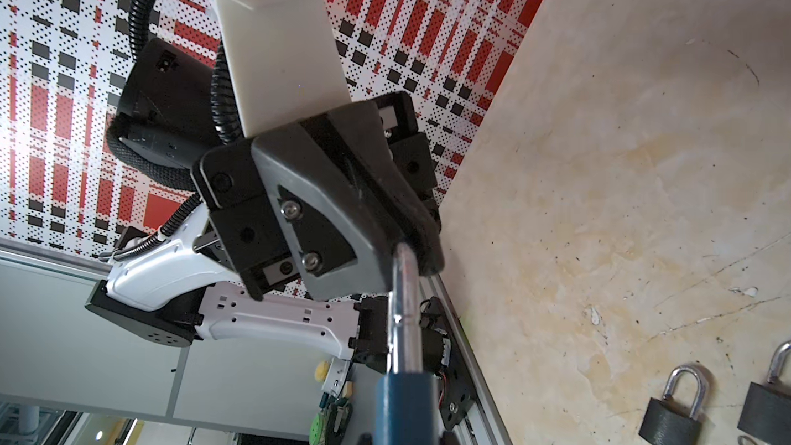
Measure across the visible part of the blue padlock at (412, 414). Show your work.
True size ≈ 1.2 cm
Edges: (376, 414), (436, 414)
Size in the image = 436 − 376 = 60 px
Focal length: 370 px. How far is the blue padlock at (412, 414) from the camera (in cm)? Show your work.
Depth = focal length × true size ÷ size in the image = 370 × 1.2 ÷ 60 = 7.4 cm
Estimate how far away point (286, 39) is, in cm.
14.2
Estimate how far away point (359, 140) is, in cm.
13.2
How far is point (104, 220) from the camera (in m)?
0.697
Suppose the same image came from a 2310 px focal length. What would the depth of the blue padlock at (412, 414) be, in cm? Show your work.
Depth = focal length × true size ÷ size in the image = 2310 × 1.2 ÷ 60 = 46.2 cm
